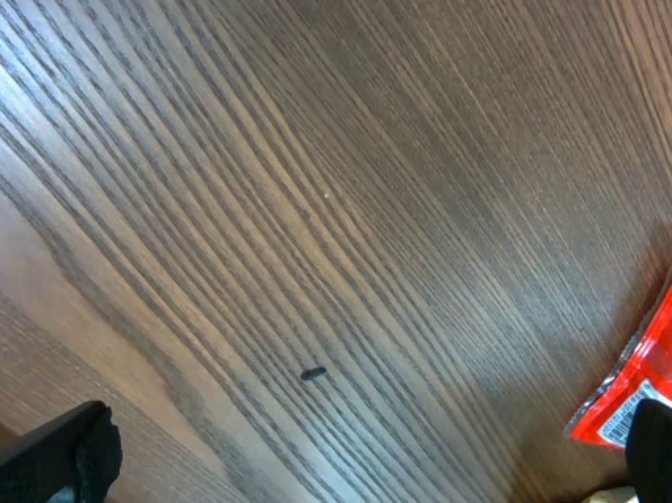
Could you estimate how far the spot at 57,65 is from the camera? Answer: Maybe 19.1 cm.
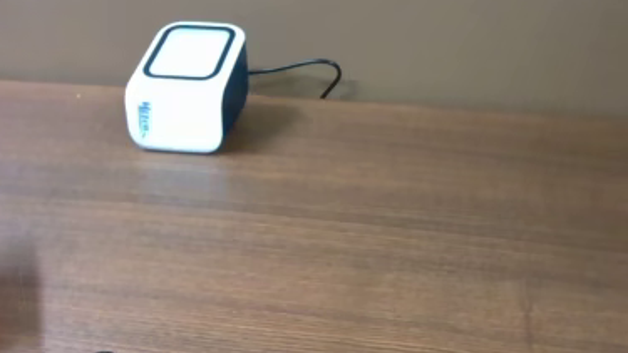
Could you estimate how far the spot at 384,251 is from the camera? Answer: Maybe 38.0 cm.
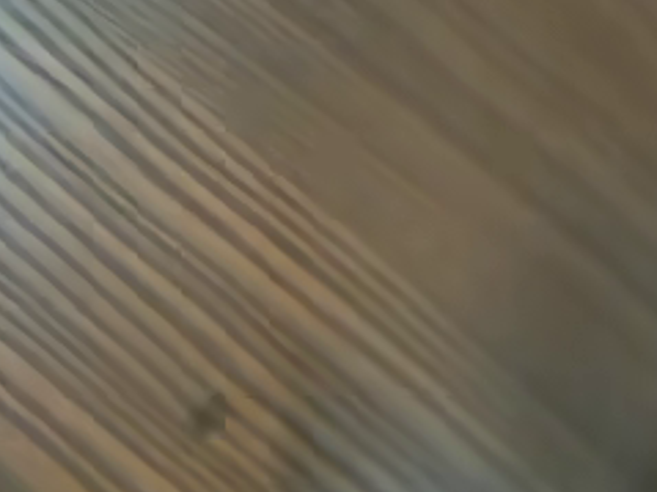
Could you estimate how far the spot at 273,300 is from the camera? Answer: Maybe 23.5 cm.
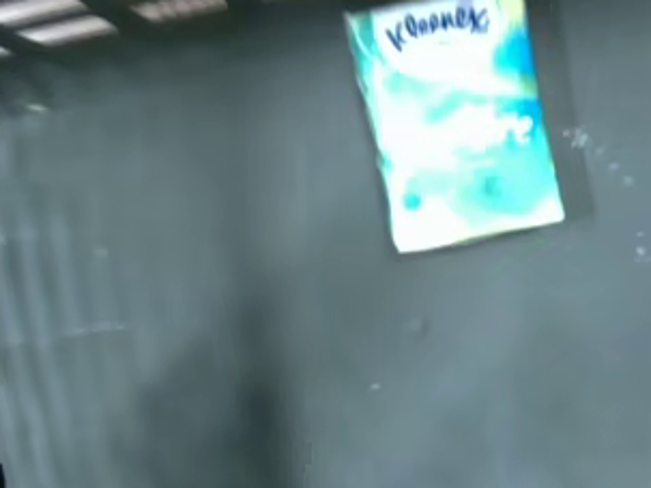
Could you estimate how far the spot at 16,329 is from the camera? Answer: Maybe 25.8 cm.
